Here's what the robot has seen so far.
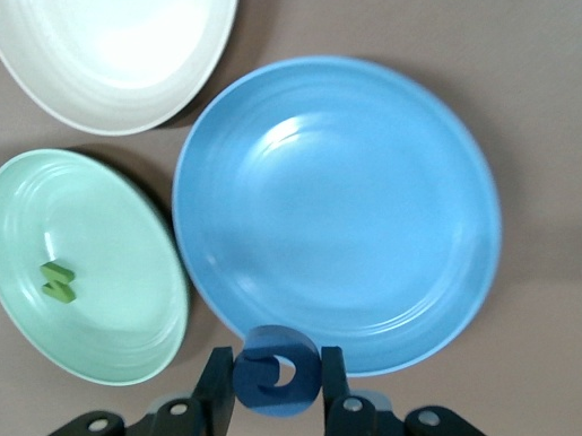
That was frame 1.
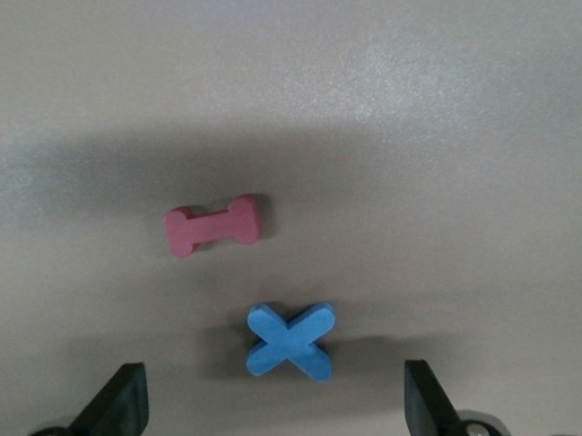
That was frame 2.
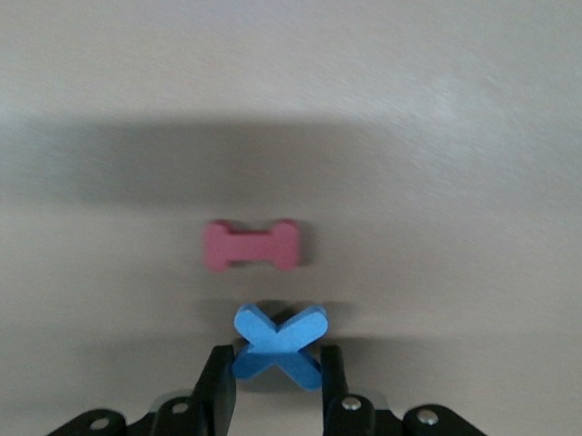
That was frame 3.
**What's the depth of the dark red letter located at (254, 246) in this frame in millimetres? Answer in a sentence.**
That's 148mm.

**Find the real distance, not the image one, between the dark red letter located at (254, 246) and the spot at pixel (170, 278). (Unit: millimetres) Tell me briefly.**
Looks like 35mm.

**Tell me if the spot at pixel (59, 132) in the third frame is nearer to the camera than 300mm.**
yes

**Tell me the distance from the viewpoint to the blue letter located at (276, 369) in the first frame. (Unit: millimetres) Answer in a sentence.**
The depth is 150mm.

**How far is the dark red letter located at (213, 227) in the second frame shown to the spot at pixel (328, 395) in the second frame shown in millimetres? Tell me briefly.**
79mm or so.

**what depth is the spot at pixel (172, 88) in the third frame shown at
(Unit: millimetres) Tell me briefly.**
Estimated at 148mm.

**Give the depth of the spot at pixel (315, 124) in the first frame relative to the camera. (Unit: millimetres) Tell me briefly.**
Roughly 262mm.

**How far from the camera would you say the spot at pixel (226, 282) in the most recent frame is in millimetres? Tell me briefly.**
158mm from the camera.

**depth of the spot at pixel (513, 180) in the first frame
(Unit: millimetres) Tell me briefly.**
Approximately 235mm.

